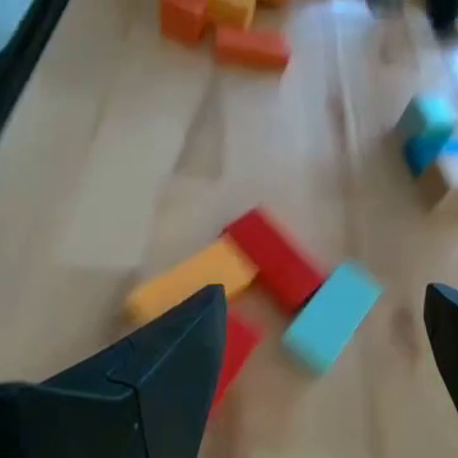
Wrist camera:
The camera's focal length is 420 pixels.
Out of the blue block @ (318, 332) and the orange block @ (251, 48), the one positioned farther from the gripper's fingertips is the orange block.
The red block @ (290, 275) is the target; the vertical direction the orange block @ (251, 48) needs to travel in the image is down.
Increasing the gripper's distance from the red block @ (290, 275) requires a lateral move to the right.
